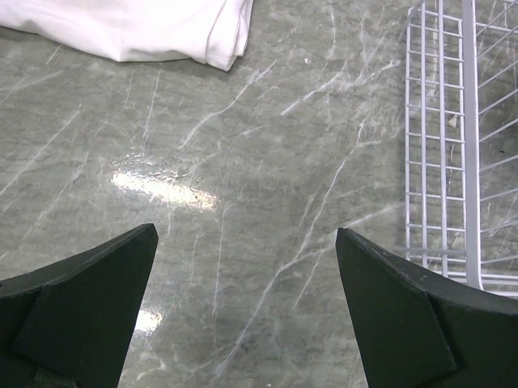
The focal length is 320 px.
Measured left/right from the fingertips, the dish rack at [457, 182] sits 8.6 inches to the right.
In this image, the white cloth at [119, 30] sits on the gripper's left.
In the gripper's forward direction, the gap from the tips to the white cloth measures 8.2 inches.
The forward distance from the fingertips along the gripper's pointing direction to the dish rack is 5.9 inches.
